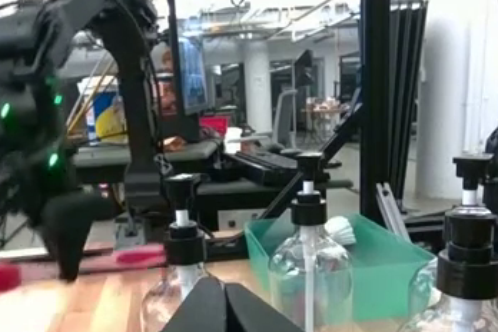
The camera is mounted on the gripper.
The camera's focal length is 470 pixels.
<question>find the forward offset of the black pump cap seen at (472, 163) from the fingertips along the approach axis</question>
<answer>about 8.3in</answer>
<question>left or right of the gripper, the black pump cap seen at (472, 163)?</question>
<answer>right</answer>
